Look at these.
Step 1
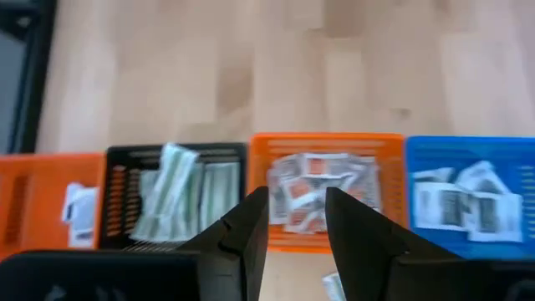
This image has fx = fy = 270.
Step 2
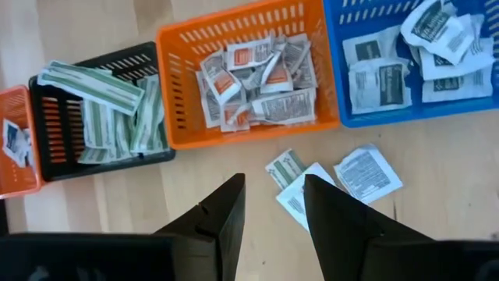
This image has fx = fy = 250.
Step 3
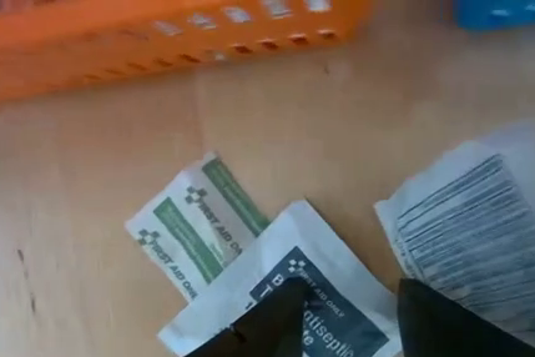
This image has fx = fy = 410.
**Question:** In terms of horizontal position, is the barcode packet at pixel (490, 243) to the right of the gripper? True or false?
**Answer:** True.

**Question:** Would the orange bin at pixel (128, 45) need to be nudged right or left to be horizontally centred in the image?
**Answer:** Right.

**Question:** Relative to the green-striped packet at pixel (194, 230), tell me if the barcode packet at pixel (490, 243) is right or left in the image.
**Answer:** Right.

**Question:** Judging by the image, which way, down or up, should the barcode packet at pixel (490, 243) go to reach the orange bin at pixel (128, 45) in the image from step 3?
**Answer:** Up.

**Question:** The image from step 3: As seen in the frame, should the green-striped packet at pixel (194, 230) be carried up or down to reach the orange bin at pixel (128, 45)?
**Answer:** Up.

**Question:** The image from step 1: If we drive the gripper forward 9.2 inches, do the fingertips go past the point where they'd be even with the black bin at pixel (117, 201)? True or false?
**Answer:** True.

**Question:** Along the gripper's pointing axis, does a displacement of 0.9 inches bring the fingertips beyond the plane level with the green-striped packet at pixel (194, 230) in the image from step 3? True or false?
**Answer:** True.

